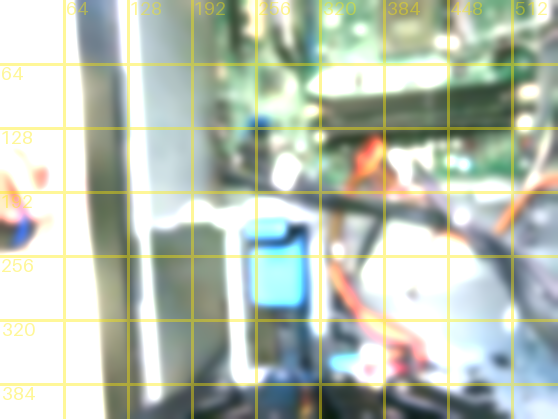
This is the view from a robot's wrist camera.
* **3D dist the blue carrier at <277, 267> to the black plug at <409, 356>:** 8.2 cm
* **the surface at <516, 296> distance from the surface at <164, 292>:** 19.8 cm
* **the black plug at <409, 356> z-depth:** 17.8 cm
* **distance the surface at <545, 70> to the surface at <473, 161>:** 8.5 cm
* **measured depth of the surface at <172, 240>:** 24.0 cm
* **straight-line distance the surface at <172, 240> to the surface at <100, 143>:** 9.3 cm
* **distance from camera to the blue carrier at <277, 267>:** 16.5 cm
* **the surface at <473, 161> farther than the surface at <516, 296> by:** 8.6 cm
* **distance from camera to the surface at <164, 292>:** 22.4 cm
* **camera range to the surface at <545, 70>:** 26.5 cm
